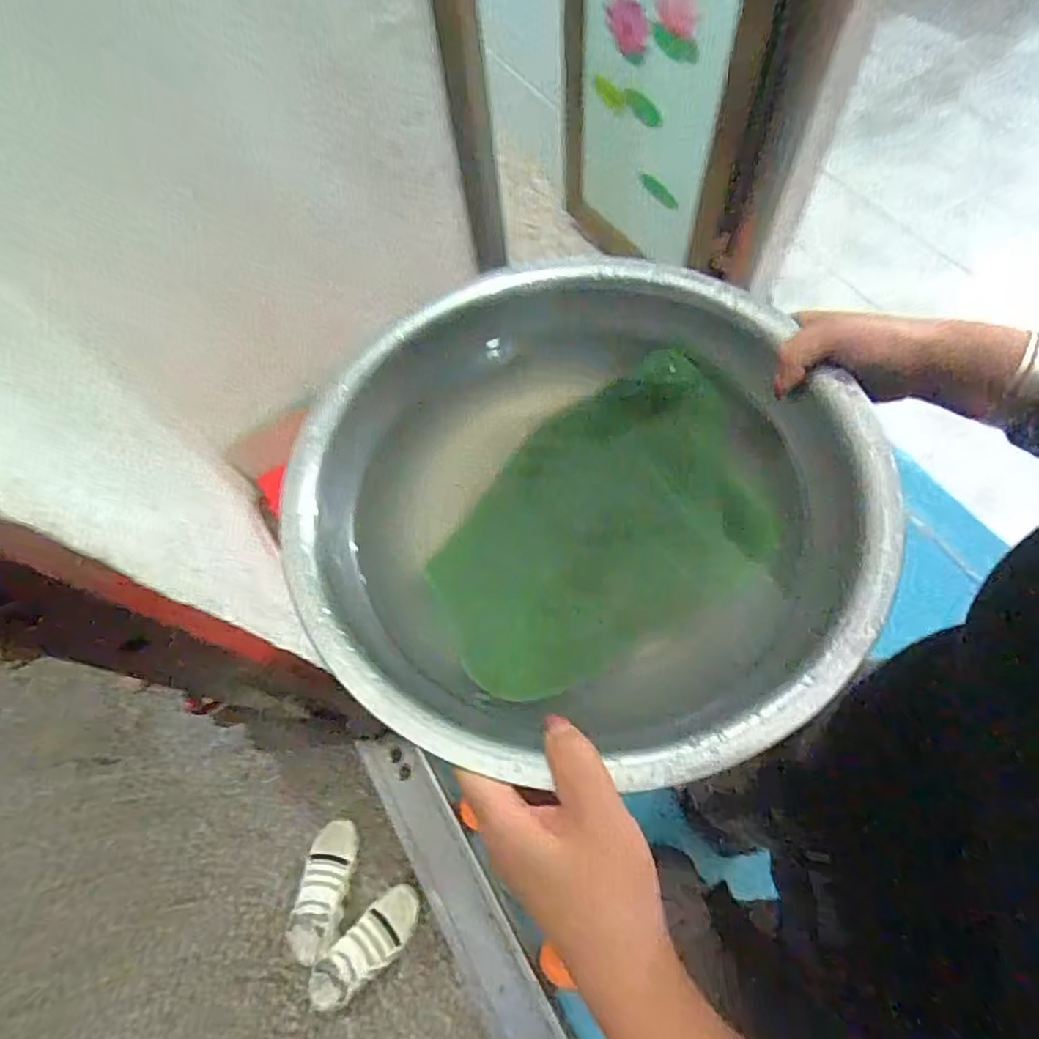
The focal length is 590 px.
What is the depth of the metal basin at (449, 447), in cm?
38.9
